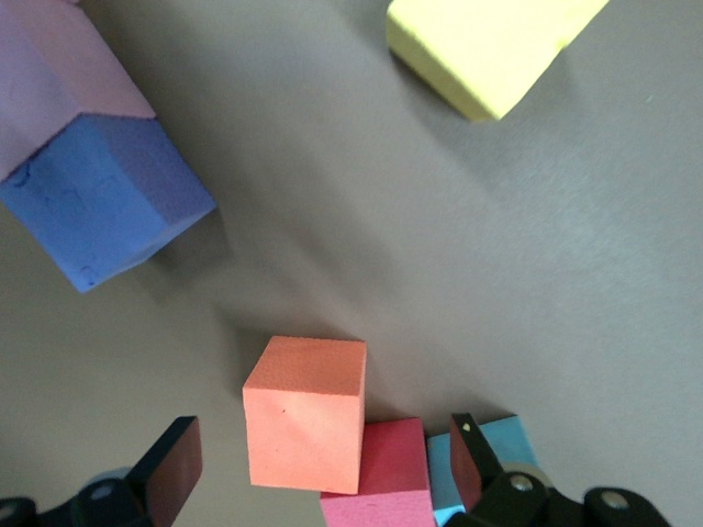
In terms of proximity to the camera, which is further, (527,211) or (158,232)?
(527,211)

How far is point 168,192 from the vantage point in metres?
0.206

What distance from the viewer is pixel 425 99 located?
0.218m

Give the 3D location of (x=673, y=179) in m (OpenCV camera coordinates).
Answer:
(0.166, -0.045, 0.219)

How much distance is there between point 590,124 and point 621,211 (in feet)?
0.163

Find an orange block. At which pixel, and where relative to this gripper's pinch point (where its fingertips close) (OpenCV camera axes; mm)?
[304, 412], offset (-14, 14, 50)

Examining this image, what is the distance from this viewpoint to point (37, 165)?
0.187 metres

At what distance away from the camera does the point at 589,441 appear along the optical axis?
0.269 meters

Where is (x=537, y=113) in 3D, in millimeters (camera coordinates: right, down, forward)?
(94, -78, 216)

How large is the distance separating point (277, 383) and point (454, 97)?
0.163 m

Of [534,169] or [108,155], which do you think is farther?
[534,169]

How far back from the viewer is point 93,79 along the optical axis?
194mm

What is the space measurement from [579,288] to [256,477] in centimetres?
20.8

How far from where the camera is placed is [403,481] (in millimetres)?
228

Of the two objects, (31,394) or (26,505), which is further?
(31,394)

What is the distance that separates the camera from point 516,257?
0.783 ft

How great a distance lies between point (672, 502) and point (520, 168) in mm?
245

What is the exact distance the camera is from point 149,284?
10.38 inches
